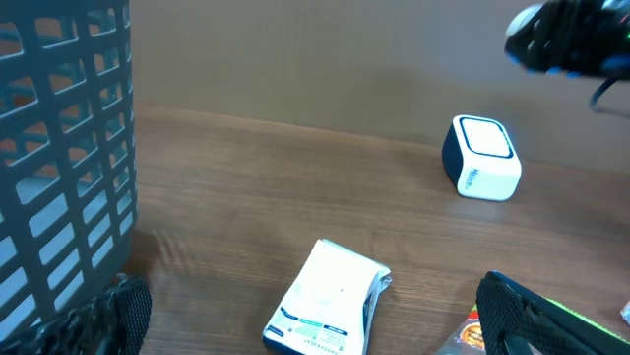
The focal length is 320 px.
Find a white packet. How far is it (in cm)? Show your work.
Location: (320, 323)
Edges: (288, 289), (370, 326)
Size in pixels = √((370 - 288)² + (326 - 289)²) = 90 px
Real size ≈ 7.4 cm
Distance = focal length × real size / size in pixels = 320 × 7.4 / 90 = 26.3 cm
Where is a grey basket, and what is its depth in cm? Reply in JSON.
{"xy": [69, 186], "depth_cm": 18.8}
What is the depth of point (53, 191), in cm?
17.6
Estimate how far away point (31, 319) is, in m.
0.180
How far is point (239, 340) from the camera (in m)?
0.255
